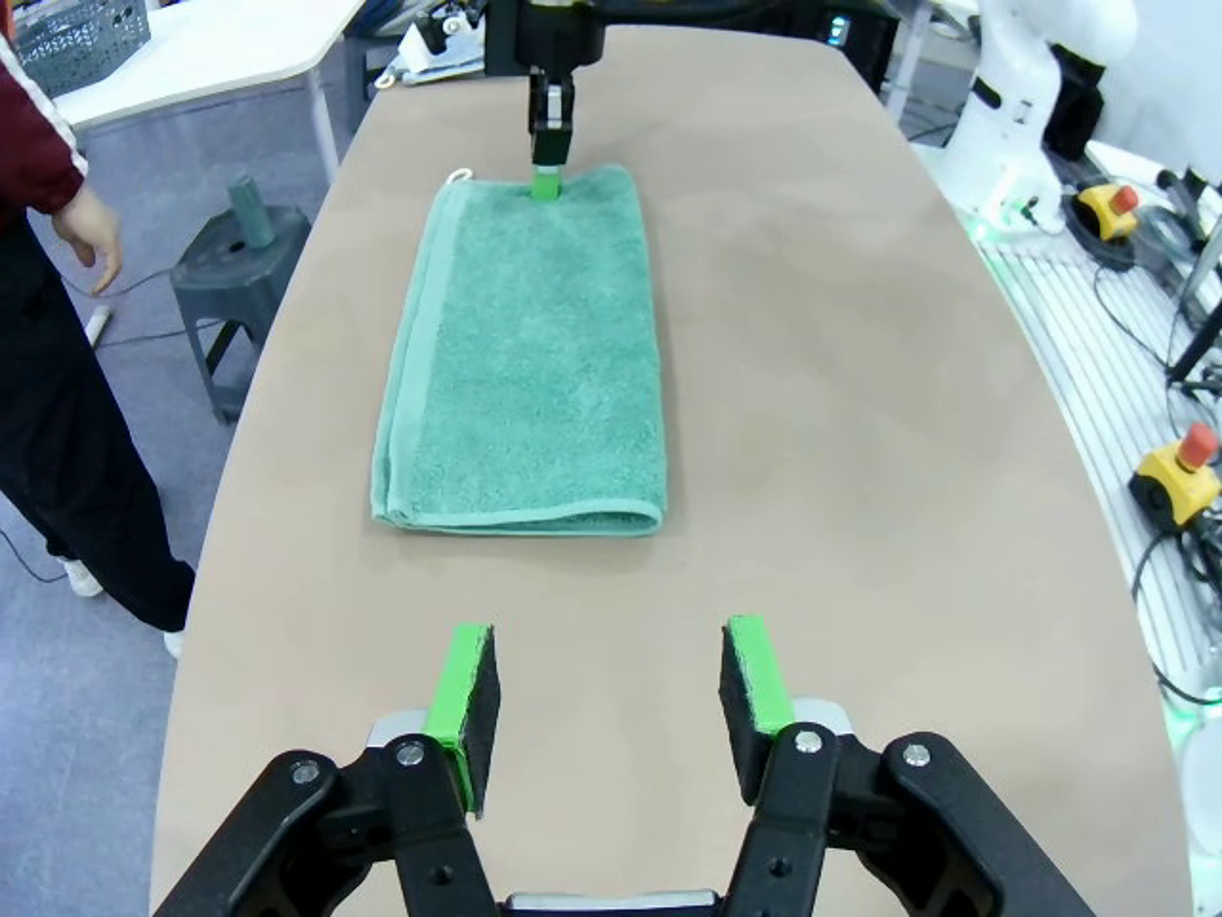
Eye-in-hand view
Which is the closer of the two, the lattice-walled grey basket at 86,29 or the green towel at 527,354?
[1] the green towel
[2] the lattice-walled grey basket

[1]

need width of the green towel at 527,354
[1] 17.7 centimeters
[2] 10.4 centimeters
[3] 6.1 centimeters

[1]

